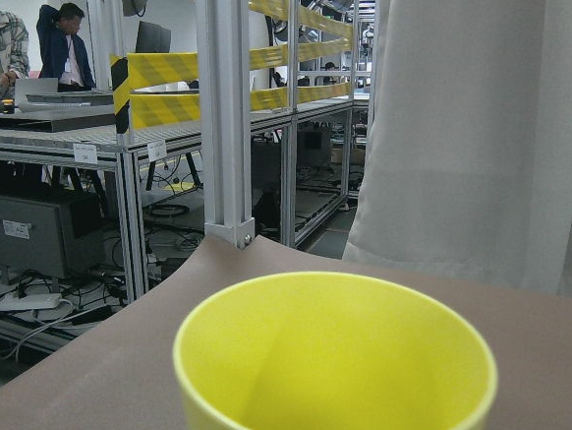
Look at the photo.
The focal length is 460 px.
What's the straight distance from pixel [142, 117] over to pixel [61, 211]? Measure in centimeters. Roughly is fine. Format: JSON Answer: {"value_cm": 71}
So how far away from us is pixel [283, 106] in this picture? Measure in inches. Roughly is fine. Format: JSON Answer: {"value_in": 86}
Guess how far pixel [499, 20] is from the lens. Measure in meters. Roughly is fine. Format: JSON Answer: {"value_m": 0.81}
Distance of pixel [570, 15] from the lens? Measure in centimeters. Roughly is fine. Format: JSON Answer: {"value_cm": 69}
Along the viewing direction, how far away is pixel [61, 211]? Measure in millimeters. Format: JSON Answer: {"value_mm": 1724}
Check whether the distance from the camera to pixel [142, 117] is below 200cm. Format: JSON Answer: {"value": true}
